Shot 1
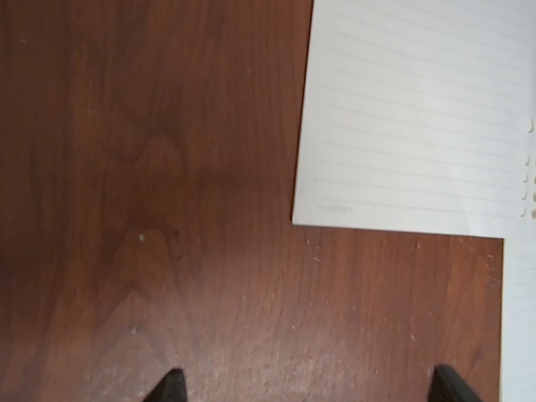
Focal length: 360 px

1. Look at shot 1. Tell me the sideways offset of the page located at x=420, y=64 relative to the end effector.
Right by 55 millimeters
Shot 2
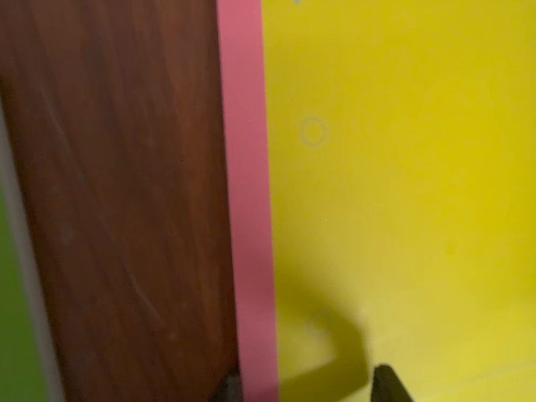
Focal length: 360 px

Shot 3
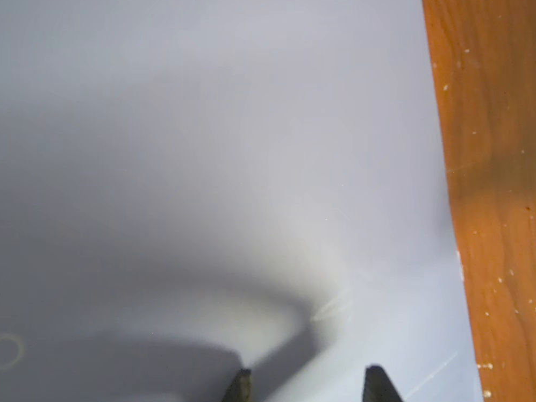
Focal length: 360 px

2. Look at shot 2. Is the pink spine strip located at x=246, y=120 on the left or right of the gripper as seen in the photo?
Left
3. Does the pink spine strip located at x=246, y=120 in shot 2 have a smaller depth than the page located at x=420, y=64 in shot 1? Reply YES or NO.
YES
